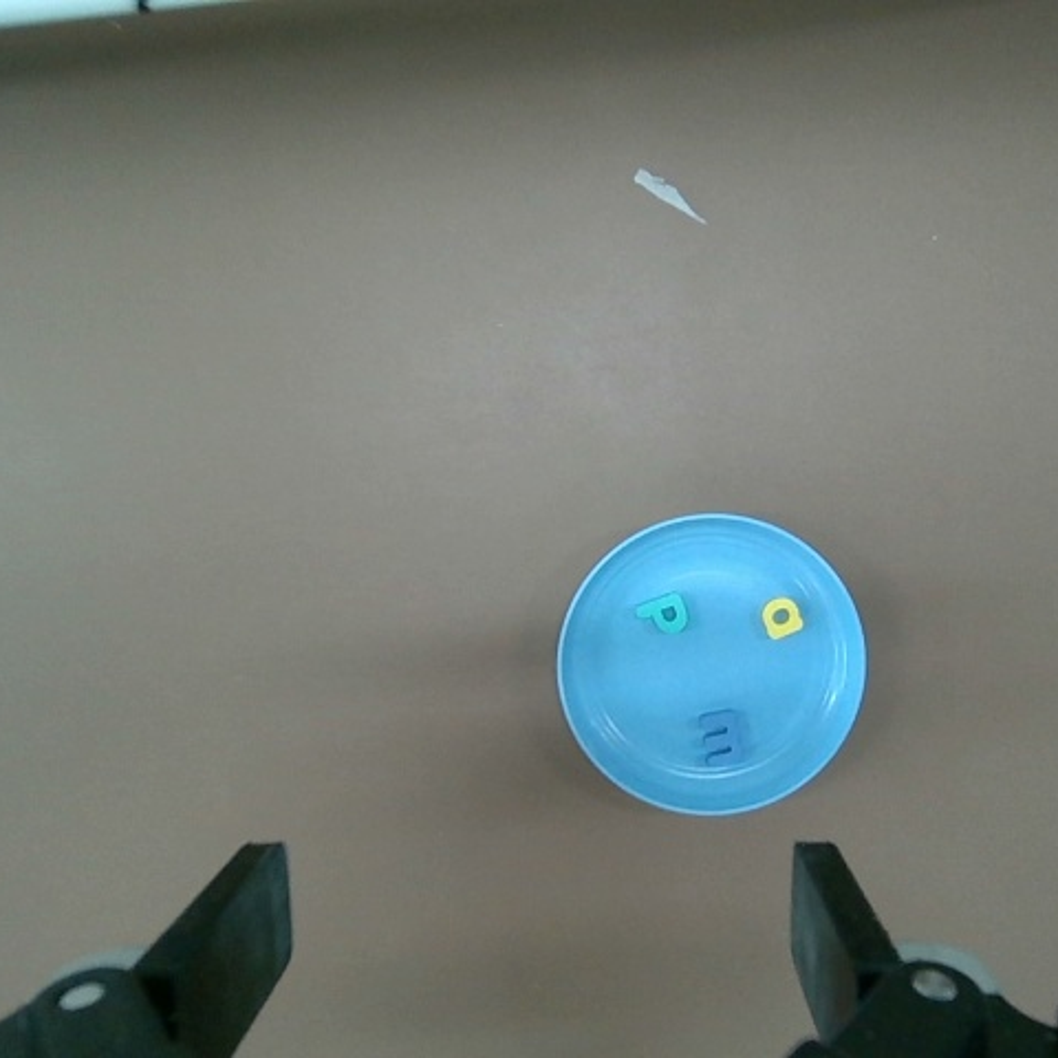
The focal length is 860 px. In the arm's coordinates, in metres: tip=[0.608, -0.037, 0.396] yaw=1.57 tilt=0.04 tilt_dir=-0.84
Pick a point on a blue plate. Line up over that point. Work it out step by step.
Blue plate: pixel (613, 728)
Going straight down, the gripper lands at: (602, 565)
Error right in the image ≈ 0.006 m
Error up in the image ≈ -0.110 m
Image right, in the arm's axes = (cos(yaw), sin(yaw)) = (cos(1.57), sin(1.57)) = (0.001, 1.000)
Image up, in the arm's axes = (-sin(yaw), cos(yaw)) = (-1.000, 0.001)
Move = error right · image right + error up · image up = 0.006 · (0.001, 1.000) + (-0.110) · (-1.000, 0.001) = (0.110, 0.006) m
Goal = tip + move = (0.608, -0.037) + (0.110, 0.006) = (0.718, -0.031) m
Length of the move = √(0.110² + 0.006²) = 0.110 m
Lined up before moving (within 0.02 m)? 0.110 ≥ 0.02, so no
